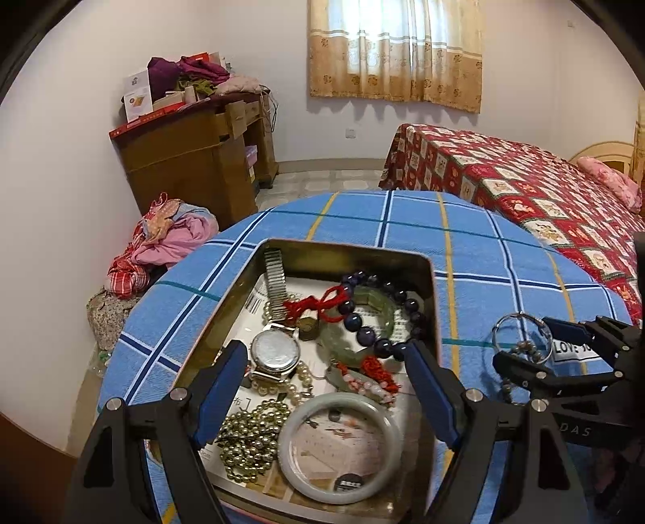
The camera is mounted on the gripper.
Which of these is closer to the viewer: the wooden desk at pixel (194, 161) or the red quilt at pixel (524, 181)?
red quilt
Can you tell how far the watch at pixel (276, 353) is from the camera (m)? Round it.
0.16
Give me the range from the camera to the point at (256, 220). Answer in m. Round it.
0.31
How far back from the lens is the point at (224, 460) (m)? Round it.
0.11
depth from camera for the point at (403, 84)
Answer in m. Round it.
1.45
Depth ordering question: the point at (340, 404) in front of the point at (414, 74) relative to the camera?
Yes.
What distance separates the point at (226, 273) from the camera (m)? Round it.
0.24
